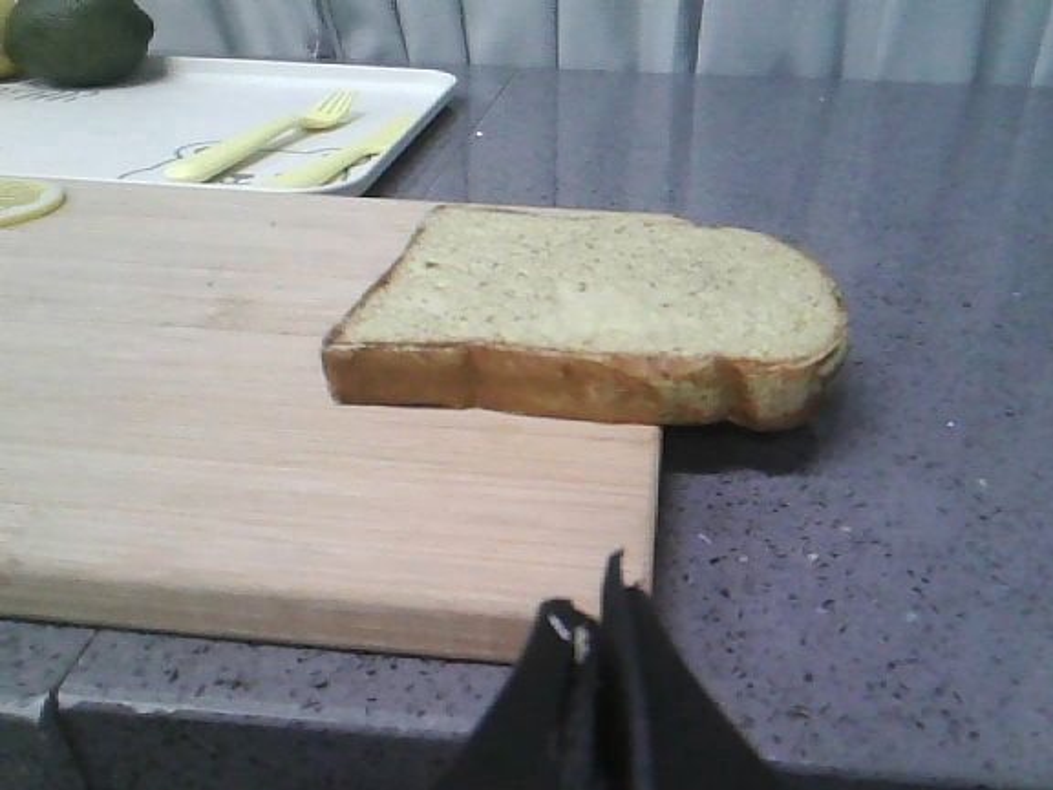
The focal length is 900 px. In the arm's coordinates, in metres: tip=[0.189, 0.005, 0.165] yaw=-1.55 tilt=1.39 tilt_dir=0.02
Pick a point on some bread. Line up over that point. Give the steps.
Bread: pixel (585, 311)
Spot straight below the gripper: below the picture
Gap right in the picture ≈ -0.003 m
Gap up in the picture ≈ 0.160 m
Picture right, in the arm's axes = (cos(yaw), sin(yaw)) = (cos(-1.55), sin(-1.55)) = (0.021, -1.000)
Picture up, in the arm's axes = (-sin(yaw), cos(yaw)) = (1.000, 0.021)
Move = gap right · picture right + gap up · picture up = -0.003 · (0.021, -1.000) + 0.160 · (1.000, 0.021) = (0.160, 0.006) m
Target = tip + move = (0.189, 0.005) + (0.160, 0.006) = (0.349, 0.011) m
Length of the move = √(0.160² + 0.006²) = 0.160 m
Lined up to begin with (within 0.02 m)? 0.160 ≥ 0.02, so no
